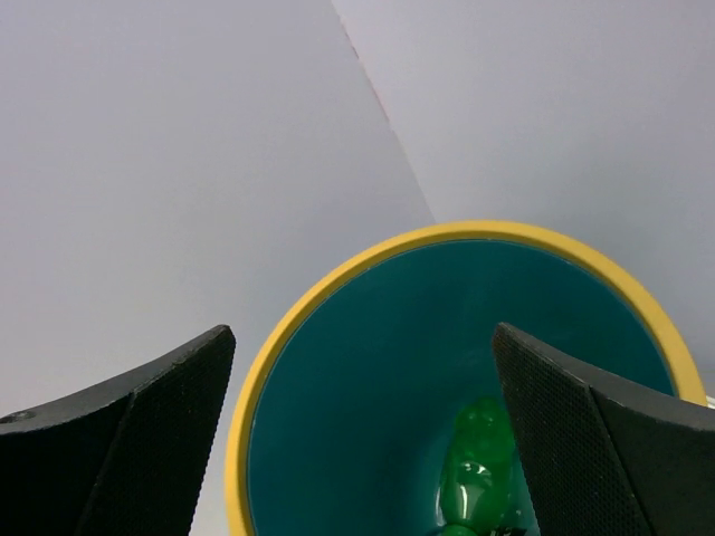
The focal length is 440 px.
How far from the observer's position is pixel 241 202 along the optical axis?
0.359 m

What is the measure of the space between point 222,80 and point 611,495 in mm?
341

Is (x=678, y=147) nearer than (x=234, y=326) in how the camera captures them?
Yes

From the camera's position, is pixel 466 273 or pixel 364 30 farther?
pixel 364 30

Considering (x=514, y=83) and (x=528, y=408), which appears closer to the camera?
(x=528, y=408)

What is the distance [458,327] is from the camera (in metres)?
0.368

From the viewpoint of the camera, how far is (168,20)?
0.968 ft

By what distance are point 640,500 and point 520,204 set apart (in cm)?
37.4

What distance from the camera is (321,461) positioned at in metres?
0.314

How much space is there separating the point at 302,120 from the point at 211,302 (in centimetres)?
17.2

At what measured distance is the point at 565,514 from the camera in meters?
0.100

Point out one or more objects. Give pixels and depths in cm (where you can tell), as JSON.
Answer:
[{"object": "bin", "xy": [335, 279], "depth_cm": 32.6}, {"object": "green bottle", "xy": [478, 469]}]

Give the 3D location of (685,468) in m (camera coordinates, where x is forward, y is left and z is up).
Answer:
(0.063, -0.046, -0.028)

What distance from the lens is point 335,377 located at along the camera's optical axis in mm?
342

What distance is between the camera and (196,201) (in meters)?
0.334

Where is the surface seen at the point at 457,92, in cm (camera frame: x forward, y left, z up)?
(36.1, -7.5, 15.1)

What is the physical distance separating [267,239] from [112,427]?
311mm

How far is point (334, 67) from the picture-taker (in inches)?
15.06
